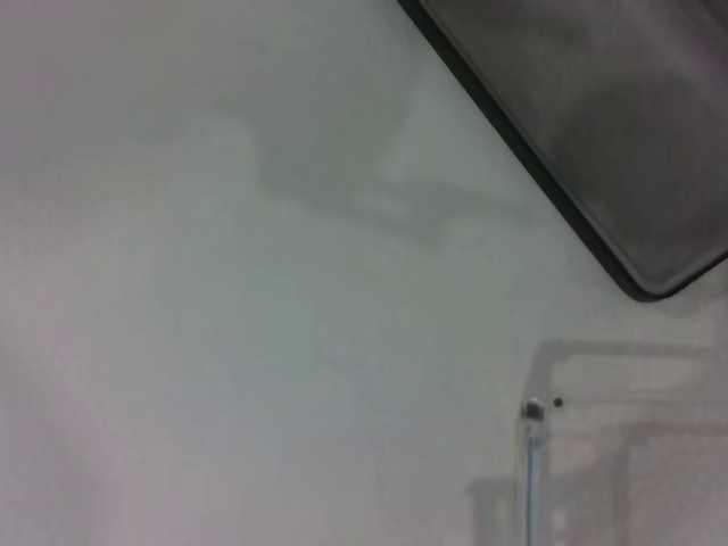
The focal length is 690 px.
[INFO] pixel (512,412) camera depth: 8.4 inches.
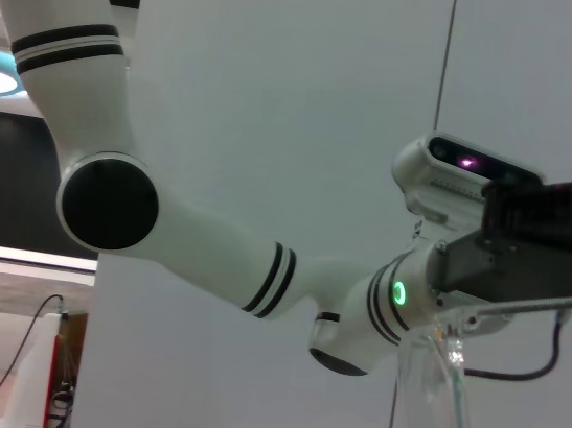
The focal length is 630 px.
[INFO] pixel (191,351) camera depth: 31.3 inches.
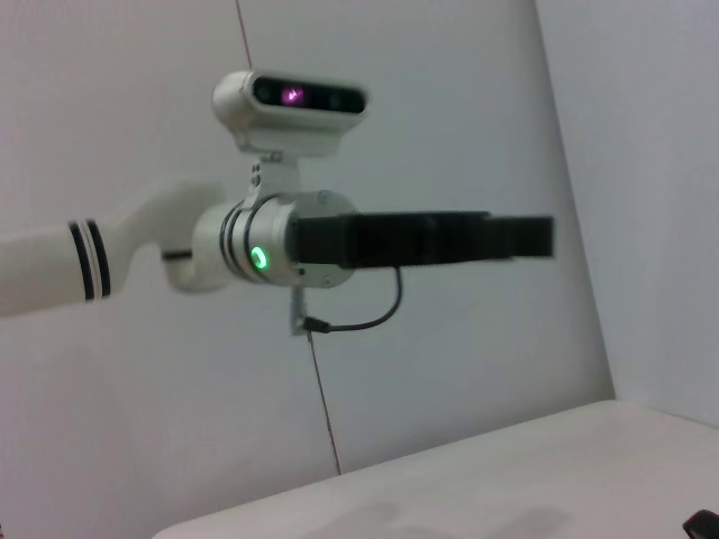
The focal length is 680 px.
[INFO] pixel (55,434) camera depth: 31.2 inches.
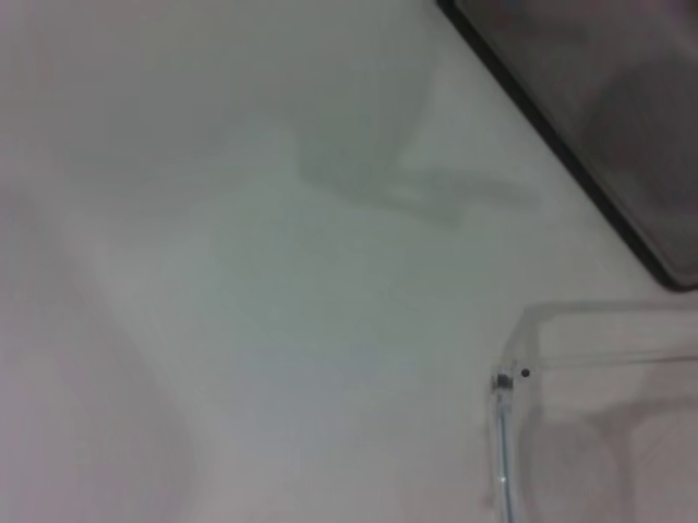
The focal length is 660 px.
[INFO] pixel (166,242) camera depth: 10.9 inches.
